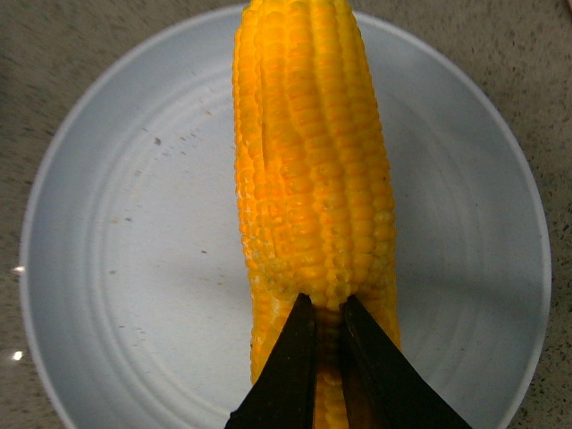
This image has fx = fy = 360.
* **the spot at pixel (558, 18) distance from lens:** 6.5 inches
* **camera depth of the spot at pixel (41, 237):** 6.5 inches
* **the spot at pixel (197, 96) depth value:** 6.9 inches
